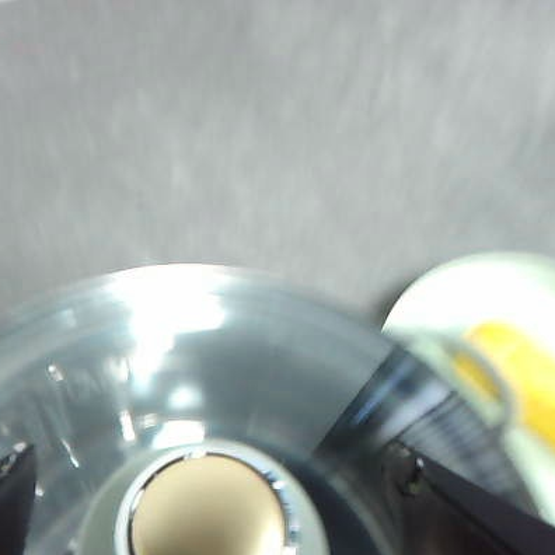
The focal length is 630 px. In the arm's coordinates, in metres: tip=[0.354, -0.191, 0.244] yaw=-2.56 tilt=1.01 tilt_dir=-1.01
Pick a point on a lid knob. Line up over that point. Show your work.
Lid knob: at (209, 534)
Going straight down, the gripper lands at: (206, 521)
Error right in the image ≈ 0.001 m
Error up in the image ≈ -0.003 m
Image right, in the arm's axes = (cos(yaw), sin(yaw)) = (cos(-2.56), sin(-2.56)) = (-0.836, -0.549)
Image up, in the arm's axes = (-sin(yaw), cos(yaw)) = (0.549, -0.836)
Move = error right × image right + error up × image up = 0.001 × (-0.836, -0.549) + (-0.003) × (0.549, -0.836) = (-0.002, 0.002) m
Target = tip + move = (0.354, -0.191) + (-0.002, 0.002) = (0.352, -0.189) m
Length of the move = √((-0.002)² + 0.002²) = 0.003 m
Lined up before the move (within 0.02 m)? 0.003 < 0.02, so yes
